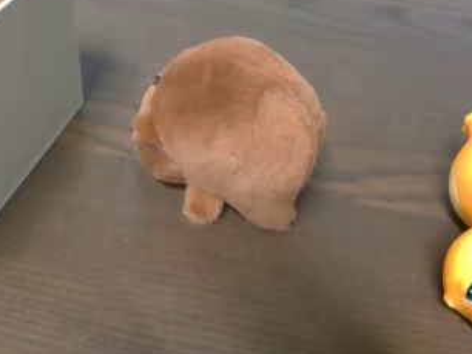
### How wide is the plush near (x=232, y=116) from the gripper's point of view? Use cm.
9.8 centimetres.

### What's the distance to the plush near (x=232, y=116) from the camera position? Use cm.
24.4 centimetres.

